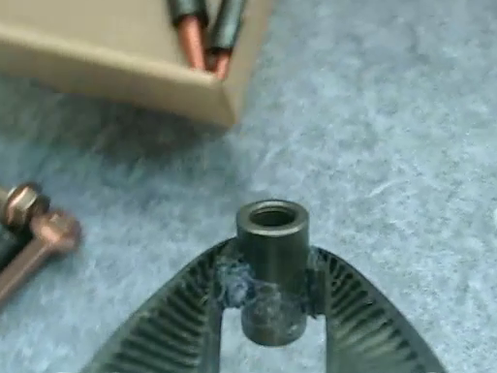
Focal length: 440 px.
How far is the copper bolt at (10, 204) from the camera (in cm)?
17.8
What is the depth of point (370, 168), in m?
0.19
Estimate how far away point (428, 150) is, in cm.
19.6
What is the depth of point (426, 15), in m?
0.21
